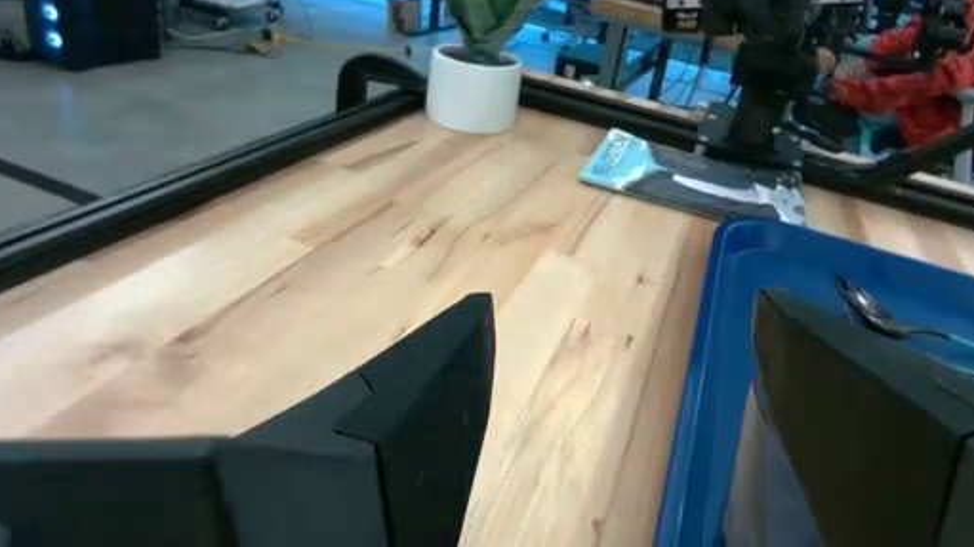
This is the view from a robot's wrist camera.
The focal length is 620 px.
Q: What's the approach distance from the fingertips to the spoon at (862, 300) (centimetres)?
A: 32.9 cm forward.
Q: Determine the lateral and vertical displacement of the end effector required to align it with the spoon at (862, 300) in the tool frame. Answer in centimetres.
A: Move the gripper 21.8 cm to the right and 17.3 cm down.
